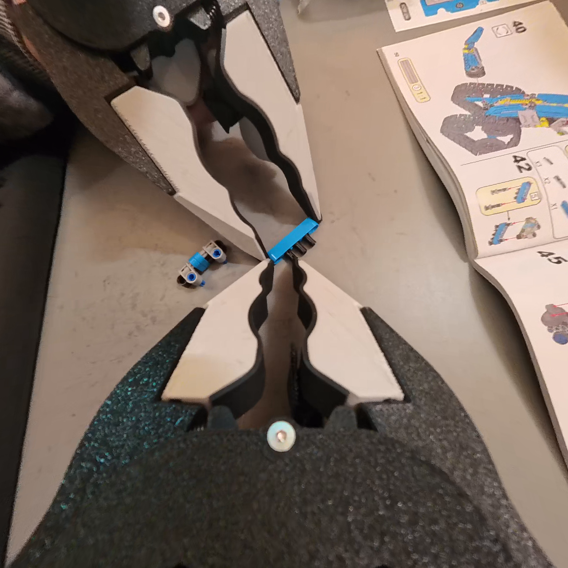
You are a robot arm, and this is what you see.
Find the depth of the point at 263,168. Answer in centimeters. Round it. Around 18 cm.
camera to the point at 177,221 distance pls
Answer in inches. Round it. Around 7 in.
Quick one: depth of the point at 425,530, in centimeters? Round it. Around 4 cm.
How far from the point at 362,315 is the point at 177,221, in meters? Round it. Around 0.15 m.
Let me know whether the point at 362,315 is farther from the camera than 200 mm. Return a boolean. False
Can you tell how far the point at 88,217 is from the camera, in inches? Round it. Around 7 in.
